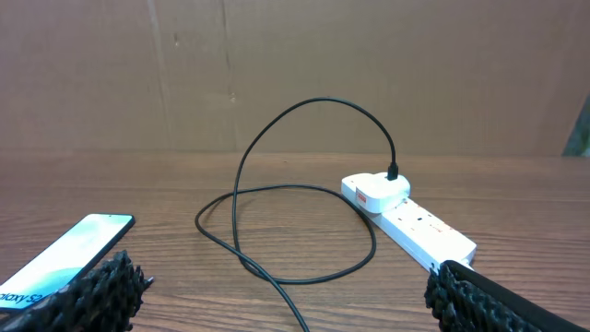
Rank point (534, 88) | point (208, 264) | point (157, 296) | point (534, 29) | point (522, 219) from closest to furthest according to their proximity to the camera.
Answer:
point (157, 296)
point (208, 264)
point (522, 219)
point (534, 29)
point (534, 88)

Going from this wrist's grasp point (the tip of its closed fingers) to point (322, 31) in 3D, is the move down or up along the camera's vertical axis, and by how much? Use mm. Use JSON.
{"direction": "up", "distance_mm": 275}

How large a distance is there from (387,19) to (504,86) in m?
0.252

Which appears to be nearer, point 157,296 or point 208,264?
point 157,296

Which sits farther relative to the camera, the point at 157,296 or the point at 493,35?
the point at 493,35

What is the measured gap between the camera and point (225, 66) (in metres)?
0.580

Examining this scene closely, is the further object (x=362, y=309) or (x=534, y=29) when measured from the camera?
(x=534, y=29)

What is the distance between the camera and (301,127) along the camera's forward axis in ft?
2.031

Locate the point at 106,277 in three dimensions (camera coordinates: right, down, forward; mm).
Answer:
(-49, 29, 78)

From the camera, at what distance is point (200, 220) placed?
42.8cm

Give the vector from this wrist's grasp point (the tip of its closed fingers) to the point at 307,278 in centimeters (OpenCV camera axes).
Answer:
(1.7, 9.0, 23.2)

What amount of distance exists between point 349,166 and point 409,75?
0.665 ft

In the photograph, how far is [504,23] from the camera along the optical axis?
504mm

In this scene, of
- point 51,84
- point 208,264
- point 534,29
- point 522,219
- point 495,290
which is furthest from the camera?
point 51,84

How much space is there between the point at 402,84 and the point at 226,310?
0.485m

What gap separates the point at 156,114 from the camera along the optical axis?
635mm

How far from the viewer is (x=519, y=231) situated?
38.8cm

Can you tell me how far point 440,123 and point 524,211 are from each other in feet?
0.739

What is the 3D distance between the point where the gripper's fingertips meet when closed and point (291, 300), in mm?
232

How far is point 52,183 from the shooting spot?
54.2cm

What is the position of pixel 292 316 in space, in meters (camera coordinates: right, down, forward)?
(0.000, 0.146, 0.285)

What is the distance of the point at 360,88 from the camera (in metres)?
0.575

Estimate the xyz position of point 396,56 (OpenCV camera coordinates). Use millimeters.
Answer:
(191, -197, 544)

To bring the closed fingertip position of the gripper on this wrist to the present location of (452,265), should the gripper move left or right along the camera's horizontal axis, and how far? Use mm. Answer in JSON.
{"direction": "right", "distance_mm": 48}

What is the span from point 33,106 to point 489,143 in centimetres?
97.0

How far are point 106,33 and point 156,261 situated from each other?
0.470m

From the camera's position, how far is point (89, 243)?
37.6 cm
